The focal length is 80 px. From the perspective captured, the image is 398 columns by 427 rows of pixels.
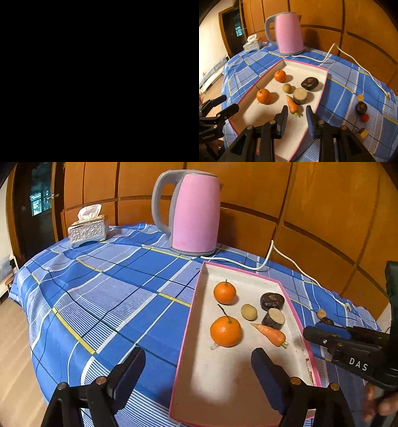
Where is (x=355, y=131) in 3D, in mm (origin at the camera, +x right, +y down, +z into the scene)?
(152, 116, 129)

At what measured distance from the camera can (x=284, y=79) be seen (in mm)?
240

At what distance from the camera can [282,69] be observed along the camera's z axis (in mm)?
297

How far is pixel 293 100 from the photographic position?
19.0cm

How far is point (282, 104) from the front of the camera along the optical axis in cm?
19.6

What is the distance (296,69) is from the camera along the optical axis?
28.9 centimetres

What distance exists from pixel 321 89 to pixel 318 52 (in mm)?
263

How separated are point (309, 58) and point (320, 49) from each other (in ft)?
0.545

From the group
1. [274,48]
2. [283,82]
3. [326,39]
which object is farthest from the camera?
[274,48]

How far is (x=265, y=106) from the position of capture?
7.49 inches

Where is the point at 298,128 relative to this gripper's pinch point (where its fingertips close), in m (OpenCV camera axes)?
(0.003, 0.054, 0.024)

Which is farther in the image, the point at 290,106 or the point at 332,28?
the point at 332,28

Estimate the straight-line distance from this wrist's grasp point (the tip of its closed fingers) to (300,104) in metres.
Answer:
0.058

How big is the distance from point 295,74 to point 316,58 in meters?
0.159

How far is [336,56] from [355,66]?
0.405ft

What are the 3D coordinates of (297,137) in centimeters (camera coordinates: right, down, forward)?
(0.0, 10.8, 13.8)

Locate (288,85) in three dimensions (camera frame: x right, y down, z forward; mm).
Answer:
(-22, -4, 209)

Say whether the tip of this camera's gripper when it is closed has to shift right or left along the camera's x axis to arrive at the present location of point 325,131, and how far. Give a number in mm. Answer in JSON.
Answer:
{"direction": "right", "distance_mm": 26}

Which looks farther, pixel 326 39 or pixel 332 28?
pixel 326 39

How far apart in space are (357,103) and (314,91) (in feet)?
0.462

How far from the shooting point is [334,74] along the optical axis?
10.51 inches

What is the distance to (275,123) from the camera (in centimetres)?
7.5

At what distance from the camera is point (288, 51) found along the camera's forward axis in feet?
1.200

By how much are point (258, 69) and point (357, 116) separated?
43.7cm

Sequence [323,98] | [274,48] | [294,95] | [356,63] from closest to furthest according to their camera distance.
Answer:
1. [294,95]
2. [323,98]
3. [356,63]
4. [274,48]

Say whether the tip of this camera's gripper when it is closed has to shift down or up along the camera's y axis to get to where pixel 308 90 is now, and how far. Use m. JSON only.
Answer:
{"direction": "up", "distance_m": 0.026}
